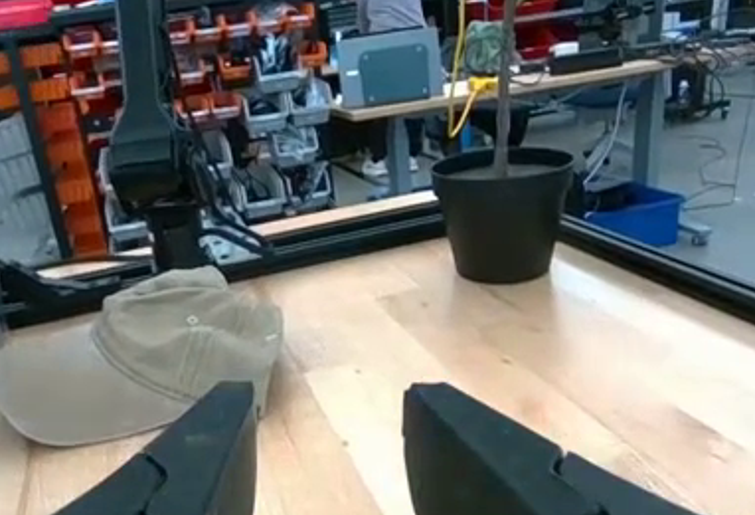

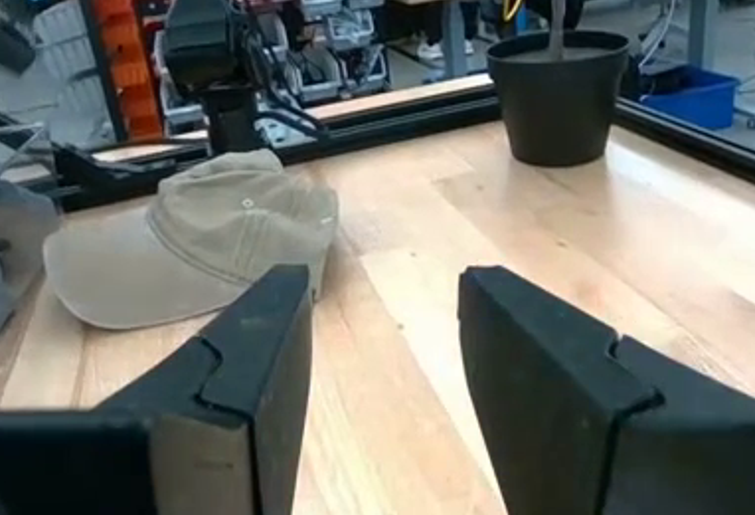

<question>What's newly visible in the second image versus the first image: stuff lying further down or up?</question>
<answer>Down</answer>
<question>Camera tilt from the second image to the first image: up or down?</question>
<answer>Up</answer>
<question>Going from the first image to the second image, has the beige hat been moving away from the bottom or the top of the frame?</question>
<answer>The bottom</answer>
